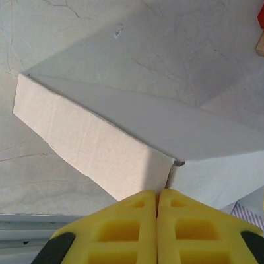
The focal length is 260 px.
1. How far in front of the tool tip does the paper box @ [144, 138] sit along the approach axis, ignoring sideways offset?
2.0 cm
